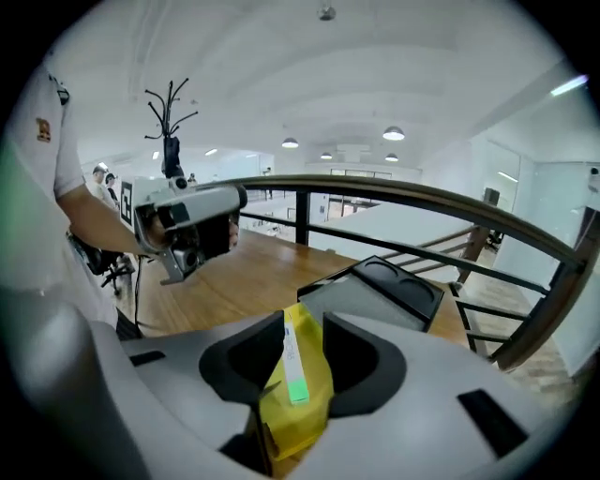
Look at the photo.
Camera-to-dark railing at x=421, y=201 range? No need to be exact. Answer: About 0.4 m.
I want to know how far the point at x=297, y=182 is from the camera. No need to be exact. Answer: 0.5 m.
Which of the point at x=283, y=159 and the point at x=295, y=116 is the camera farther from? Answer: Looks like the point at x=283, y=159.
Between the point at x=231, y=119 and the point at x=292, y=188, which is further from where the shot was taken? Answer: Probably the point at x=231, y=119.
